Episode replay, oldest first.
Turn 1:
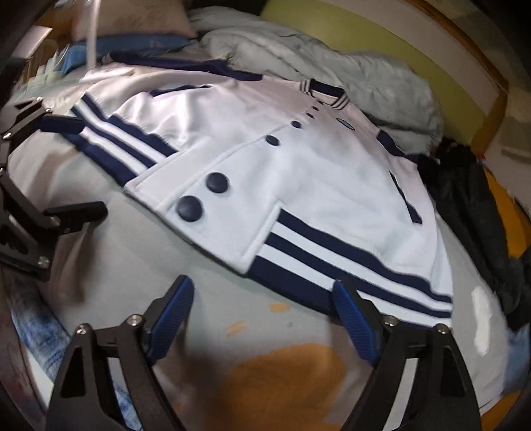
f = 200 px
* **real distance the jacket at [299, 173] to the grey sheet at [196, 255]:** 4.7 in
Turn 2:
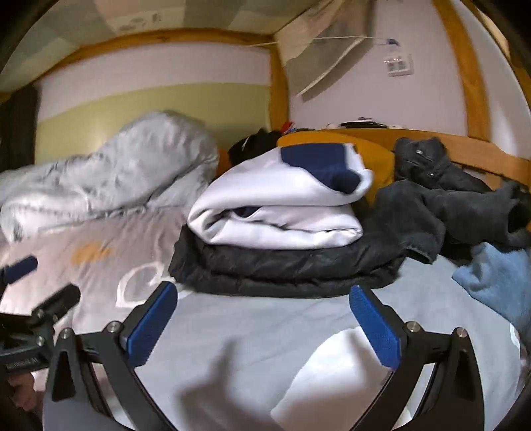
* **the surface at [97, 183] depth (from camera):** 19.7 in
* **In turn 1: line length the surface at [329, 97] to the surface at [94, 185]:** 27.7 in
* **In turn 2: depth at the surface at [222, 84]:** 35.0 in
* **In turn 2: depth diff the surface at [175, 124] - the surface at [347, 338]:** 16.2 in
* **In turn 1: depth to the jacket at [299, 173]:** 7.2 in
